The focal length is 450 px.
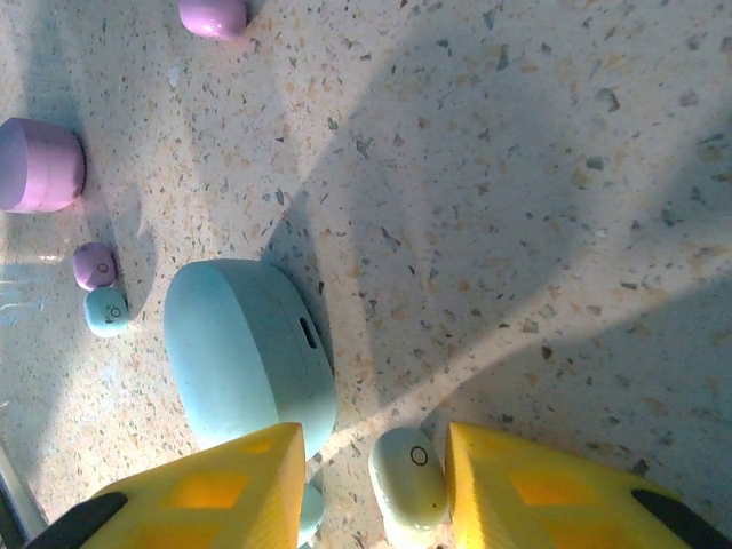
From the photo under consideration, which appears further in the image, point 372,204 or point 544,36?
point 372,204

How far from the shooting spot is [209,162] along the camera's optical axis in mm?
149

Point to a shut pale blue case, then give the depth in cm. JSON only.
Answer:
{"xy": [245, 355], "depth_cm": 10.2}

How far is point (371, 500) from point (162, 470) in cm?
6.2

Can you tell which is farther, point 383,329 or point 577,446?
point 383,329

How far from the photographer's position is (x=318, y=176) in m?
0.118

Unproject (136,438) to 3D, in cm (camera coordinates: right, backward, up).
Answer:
(-10.3, -19.8, -7.1)

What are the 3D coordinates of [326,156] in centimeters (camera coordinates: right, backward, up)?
(-1.1, -11.6, 3.2)

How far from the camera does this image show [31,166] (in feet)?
0.627

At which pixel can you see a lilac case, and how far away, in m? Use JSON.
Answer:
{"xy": [39, 164], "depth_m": 0.193}

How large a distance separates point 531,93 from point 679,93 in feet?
0.078

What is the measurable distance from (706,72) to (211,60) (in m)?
0.134

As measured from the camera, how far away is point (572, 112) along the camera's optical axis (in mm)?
79

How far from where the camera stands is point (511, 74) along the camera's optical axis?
0.085m

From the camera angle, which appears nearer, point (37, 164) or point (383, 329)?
point (383, 329)

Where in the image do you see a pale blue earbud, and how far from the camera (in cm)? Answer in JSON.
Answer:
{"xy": [105, 309], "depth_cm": 18.5}

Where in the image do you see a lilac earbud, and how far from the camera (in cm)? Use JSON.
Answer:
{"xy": [93, 267], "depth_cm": 19.0}

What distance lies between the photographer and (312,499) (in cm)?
12.1

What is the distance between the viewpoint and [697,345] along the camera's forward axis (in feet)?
0.231

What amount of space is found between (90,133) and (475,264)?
19.8 centimetres

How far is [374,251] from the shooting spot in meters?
0.109
